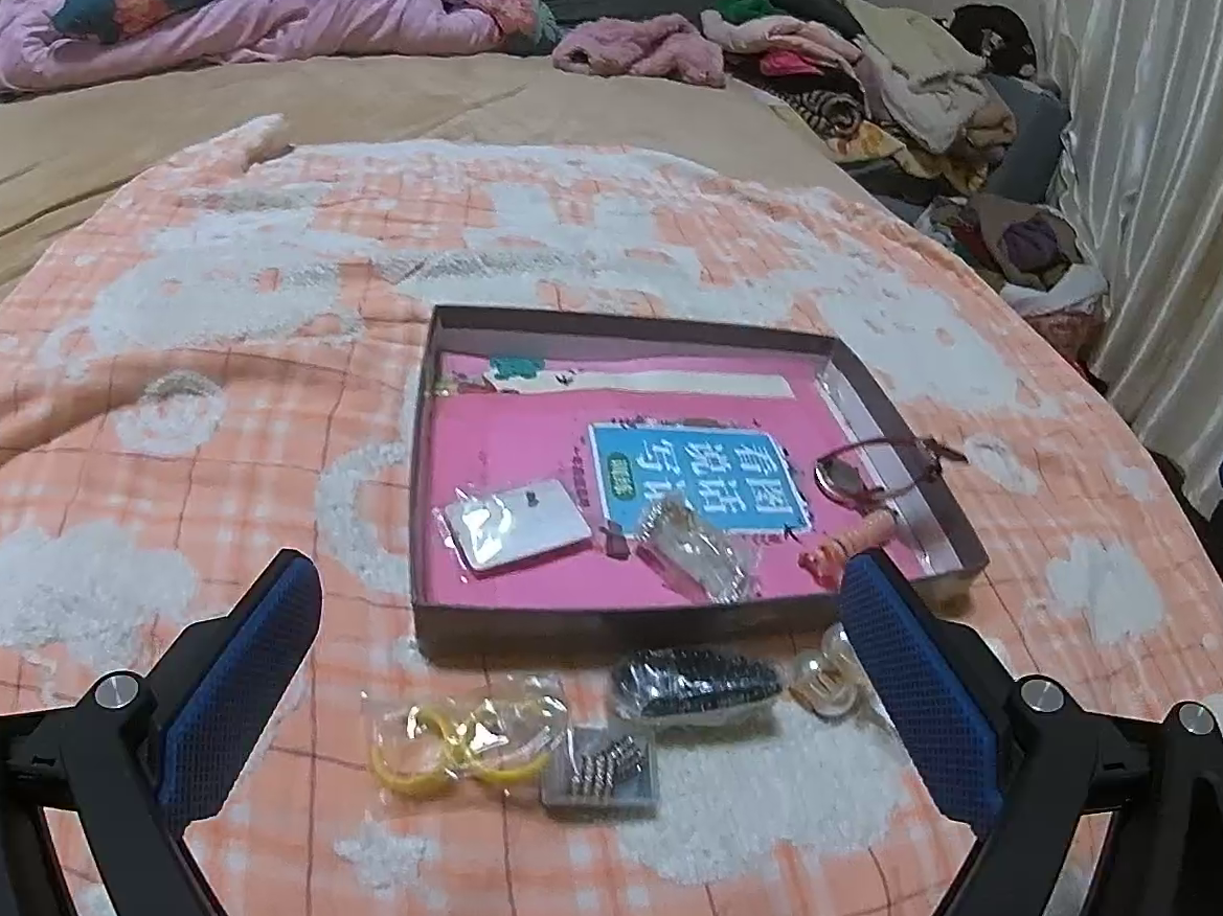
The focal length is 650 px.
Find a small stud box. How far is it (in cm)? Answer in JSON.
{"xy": [599, 769], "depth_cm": 21.4}
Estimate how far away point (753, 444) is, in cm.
39.7
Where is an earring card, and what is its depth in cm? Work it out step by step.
Pixel: (520, 527)
Edge pixels: (448, 540), (579, 506)
Size in pixels = sqrt((579 - 448)^2 + (540 - 506)^2) = 135 px
Real size ≈ 6.9 cm
Distance = focal length * real size / size in pixels = 650 * 6.9 / 135 = 33.2 cm
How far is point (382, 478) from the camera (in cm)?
33.2
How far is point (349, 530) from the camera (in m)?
0.302
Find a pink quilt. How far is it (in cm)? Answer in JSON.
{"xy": [211, 21], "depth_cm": 108.4}
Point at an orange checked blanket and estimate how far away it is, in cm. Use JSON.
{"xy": [53, 449], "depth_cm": 29.3}
